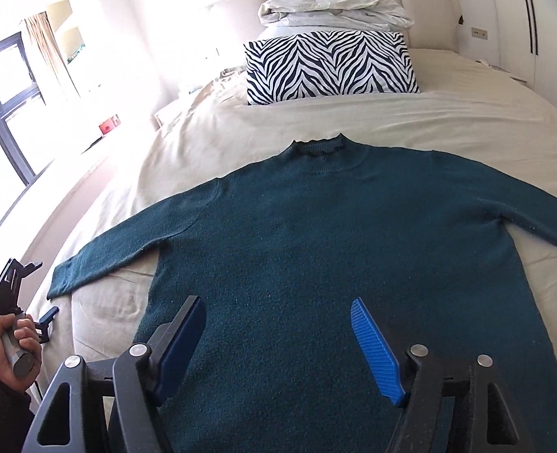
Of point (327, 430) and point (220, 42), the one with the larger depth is point (220, 42).
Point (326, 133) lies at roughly 53.0 cm from the camera.
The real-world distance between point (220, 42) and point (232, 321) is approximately 195.7 cm.
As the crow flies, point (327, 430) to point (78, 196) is 158.0 cm.
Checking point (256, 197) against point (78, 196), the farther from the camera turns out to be point (78, 196).
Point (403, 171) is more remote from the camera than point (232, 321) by 10.3 cm.
